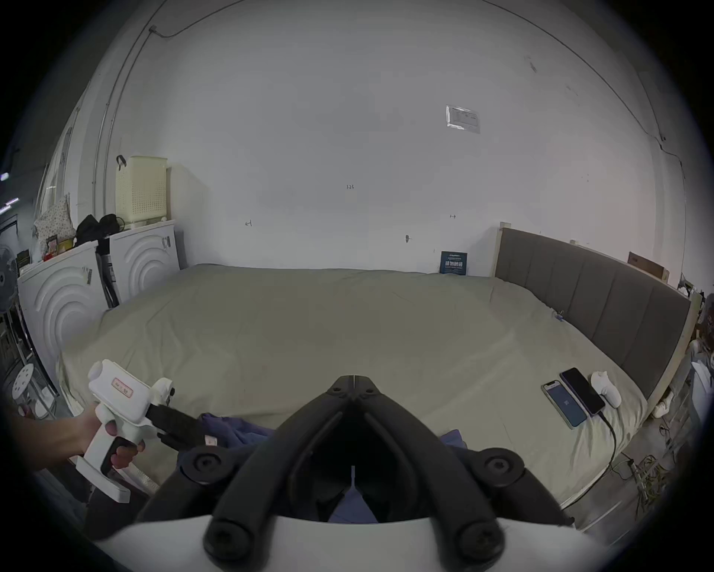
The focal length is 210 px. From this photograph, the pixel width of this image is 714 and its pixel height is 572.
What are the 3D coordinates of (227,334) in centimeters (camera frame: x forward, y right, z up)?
(50.8, -36.0, -13.4)

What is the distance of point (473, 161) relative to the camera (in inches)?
39.13

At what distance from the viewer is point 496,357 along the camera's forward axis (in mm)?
448

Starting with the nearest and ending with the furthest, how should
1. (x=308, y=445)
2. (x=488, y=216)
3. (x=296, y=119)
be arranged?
(x=308, y=445), (x=296, y=119), (x=488, y=216)

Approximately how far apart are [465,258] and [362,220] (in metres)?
0.679

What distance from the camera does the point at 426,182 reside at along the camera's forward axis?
106.5 cm

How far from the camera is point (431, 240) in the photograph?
1.178 metres

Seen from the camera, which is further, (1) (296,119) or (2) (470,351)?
(1) (296,119)

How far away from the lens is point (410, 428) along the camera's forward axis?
0.204 ft

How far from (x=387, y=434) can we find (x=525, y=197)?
1602 mm

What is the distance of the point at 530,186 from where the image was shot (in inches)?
39.19

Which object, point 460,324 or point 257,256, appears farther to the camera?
point 257,256

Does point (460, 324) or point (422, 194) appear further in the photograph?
point (422, 194)

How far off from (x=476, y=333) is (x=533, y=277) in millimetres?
540

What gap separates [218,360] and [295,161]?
1099 millimetres

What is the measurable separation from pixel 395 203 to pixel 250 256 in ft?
3.140

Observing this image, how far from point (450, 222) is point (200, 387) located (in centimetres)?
132.9

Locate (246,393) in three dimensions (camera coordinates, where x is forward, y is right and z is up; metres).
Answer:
(0.339, -0.214, -0.207)

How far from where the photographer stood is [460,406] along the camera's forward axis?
33.3 cm

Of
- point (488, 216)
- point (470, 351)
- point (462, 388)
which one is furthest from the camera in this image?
point (488, 216)

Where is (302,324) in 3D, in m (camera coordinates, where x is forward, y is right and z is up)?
(0.597, -0.159, -0.111)

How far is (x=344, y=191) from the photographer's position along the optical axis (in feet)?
3.630

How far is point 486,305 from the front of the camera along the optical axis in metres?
0.721
